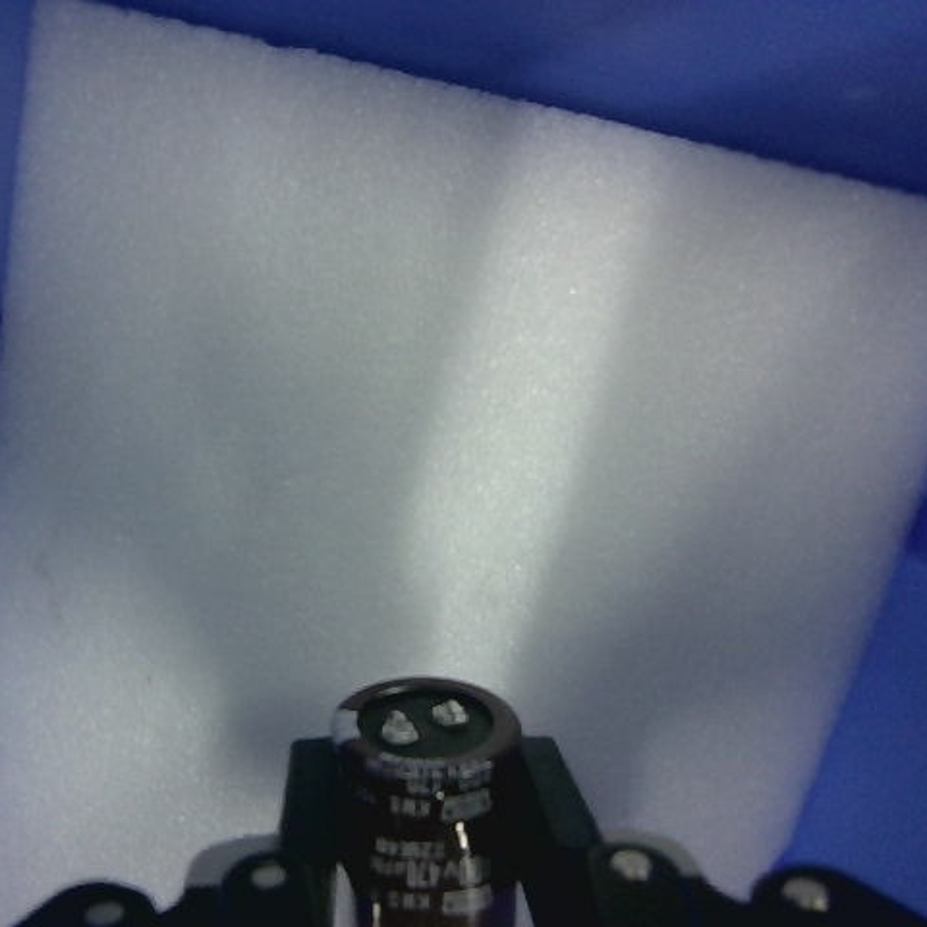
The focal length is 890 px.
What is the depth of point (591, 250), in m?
0.175
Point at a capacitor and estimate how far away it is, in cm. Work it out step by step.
Position in the image: (431, 763)
Edge pixels: (340, 802), (510, 802)
Size in the image = 510 - 340 = 170 px
Actual size: about 2.7 cm
Distance = focal length * actual size / size in the image = 890 * 2.7 / 170 = 14.1 cm
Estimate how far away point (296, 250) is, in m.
0.173
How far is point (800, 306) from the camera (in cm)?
17.9
